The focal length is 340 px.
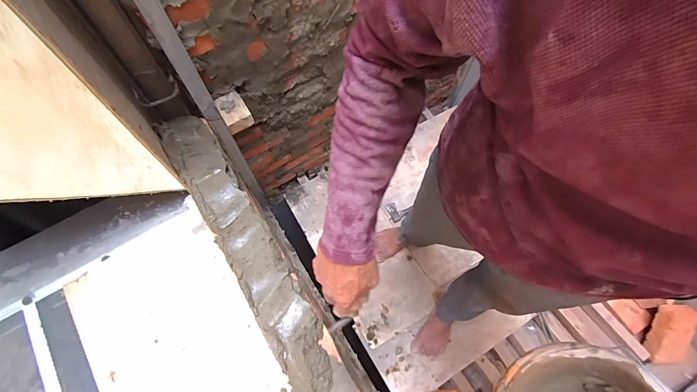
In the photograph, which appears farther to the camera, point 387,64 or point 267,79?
point 267,79

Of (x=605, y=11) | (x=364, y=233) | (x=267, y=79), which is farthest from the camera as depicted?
(x=267, y=79)

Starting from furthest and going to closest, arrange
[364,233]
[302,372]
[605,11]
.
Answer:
[302,372]
[364,233]
[605,11]

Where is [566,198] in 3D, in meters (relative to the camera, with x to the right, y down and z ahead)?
(0.166, 0.002, 0.259)

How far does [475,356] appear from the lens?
3.569 ft

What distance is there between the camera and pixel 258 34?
0.707m

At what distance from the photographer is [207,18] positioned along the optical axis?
0.610m

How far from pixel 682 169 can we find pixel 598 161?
4.0 centimetres

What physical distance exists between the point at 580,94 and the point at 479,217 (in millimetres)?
257

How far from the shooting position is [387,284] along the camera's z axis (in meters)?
1.195

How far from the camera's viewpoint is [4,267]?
1.087 meters

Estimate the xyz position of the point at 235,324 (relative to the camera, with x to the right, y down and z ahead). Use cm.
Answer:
(-33.7, 38.5, 101.2)

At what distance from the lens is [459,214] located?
1.538 feet

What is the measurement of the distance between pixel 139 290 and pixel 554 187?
114.9 centimetres

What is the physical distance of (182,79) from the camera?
671 millimetres

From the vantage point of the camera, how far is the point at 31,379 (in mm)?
940

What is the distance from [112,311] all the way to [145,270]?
0.451 ft

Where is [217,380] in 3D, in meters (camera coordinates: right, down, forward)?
(-0.365, 0.516, 0.947)

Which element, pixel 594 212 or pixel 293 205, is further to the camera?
pixel 293 205

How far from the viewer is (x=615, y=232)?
9.50 inches

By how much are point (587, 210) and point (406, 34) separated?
0.192 meters

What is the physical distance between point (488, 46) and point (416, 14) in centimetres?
9.1

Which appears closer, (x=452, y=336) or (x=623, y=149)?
(x=623, y=149)
